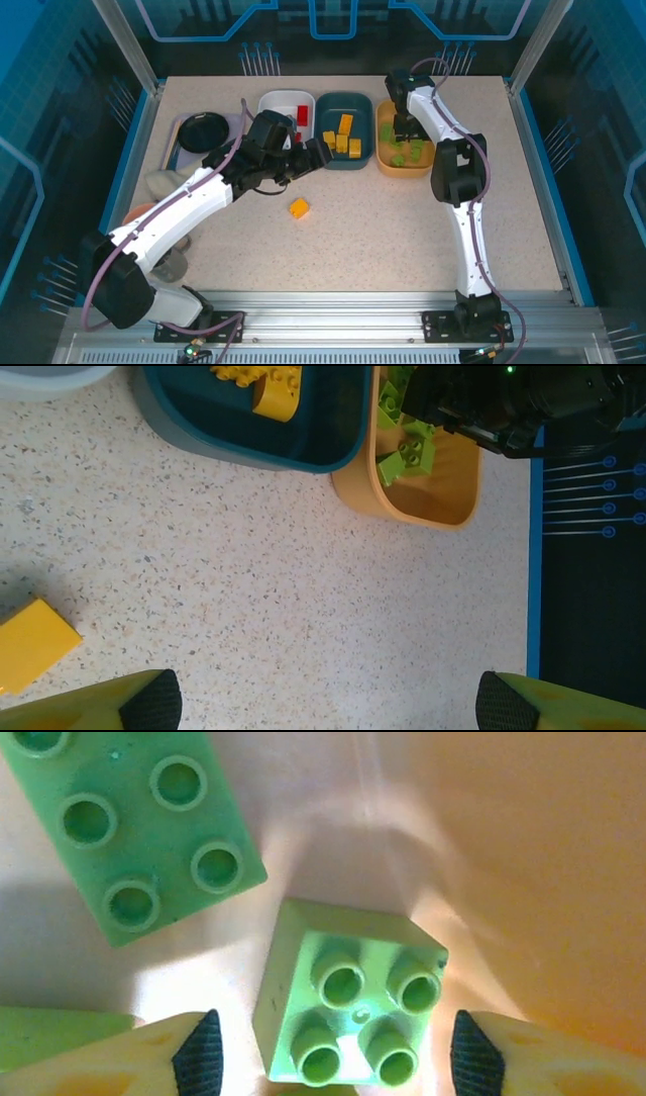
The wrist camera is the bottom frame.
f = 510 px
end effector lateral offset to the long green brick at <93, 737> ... left 3.9 centimetres
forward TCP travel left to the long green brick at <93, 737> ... 1.2 centimetres
